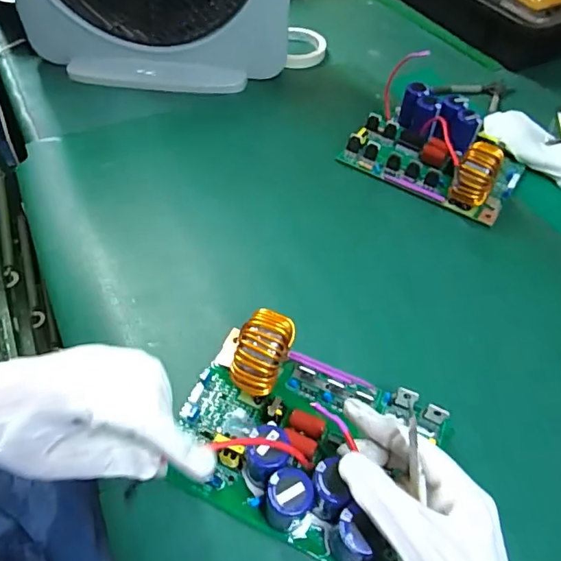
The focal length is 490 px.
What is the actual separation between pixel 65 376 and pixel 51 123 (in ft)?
1.533

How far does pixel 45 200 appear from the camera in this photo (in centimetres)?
54.2

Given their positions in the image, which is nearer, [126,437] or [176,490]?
[126,437]

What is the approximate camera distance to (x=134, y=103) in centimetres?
66.6

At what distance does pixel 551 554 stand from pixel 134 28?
728 mm

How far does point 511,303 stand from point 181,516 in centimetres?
35.6

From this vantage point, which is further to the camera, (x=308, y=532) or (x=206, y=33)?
(x=206, y=33)

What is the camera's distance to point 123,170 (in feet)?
1.920

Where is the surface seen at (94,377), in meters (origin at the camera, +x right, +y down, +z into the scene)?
(-0.108, 0.057, 0.286)

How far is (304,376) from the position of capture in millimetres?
423

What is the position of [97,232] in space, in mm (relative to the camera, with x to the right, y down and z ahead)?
(-199, -53, 527)

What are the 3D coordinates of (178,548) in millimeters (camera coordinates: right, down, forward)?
(-69, 182, 337)

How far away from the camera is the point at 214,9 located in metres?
0.629

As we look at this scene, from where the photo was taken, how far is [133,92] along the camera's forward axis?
68.3 cm

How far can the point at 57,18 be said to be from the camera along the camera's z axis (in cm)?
65.7

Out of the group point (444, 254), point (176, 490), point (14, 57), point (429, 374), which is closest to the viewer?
point (176, 490)

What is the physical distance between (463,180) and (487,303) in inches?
5.23

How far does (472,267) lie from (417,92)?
234 millimetres

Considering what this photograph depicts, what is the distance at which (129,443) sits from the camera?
287 mm

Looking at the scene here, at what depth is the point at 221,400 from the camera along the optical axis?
40.8 cm

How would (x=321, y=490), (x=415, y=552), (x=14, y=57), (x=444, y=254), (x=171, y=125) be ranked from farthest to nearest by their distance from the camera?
(x=14, y=57)
(x=171, y=125)
(x=444, y=254)
(x=321, y=490)
(x=415, y=552)

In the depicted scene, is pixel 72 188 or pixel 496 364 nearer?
pixel 496 364

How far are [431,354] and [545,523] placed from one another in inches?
5.93
